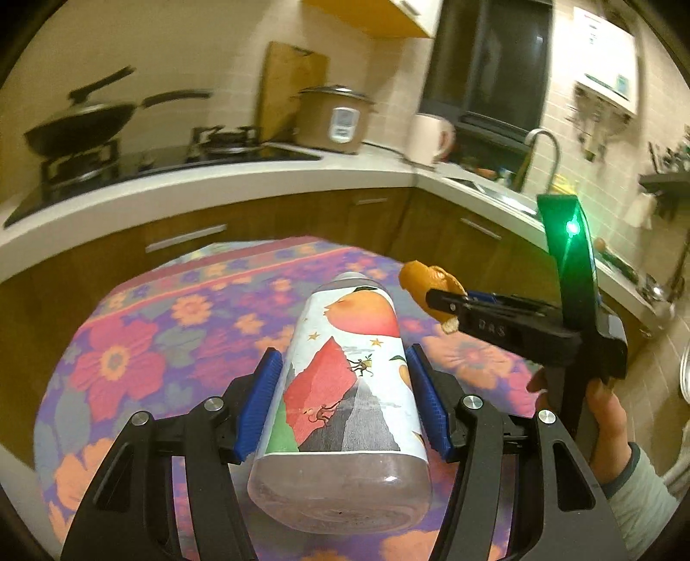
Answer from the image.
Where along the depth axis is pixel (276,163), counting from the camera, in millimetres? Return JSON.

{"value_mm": 497}

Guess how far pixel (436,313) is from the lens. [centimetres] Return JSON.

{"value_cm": 22.6}

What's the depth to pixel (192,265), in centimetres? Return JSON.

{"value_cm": 34.9}

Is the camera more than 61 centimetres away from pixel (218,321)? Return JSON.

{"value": false}

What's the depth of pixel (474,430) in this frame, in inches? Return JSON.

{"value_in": 2.6}

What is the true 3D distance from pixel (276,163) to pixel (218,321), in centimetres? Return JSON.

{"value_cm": 36.8}

